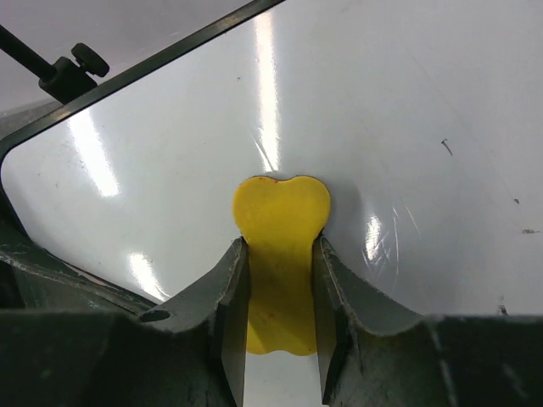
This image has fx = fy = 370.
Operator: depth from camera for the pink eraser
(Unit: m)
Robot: This image doesn't seem to have a pink eraser in it.
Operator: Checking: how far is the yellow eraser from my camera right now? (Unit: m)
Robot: 0.136 meters
